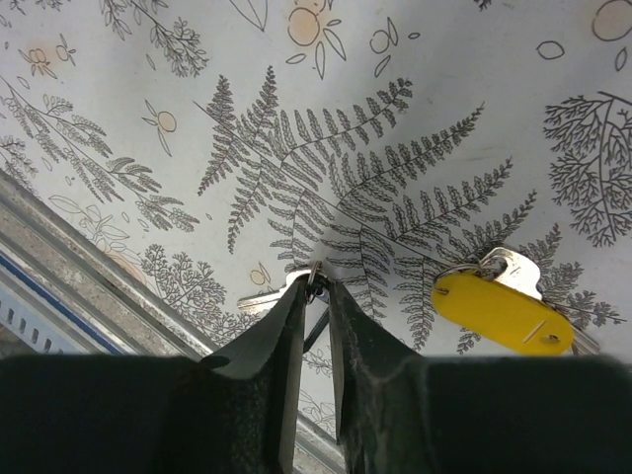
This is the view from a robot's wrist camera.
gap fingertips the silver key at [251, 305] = 4.4 cm
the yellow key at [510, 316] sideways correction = 6.6 cm to the right
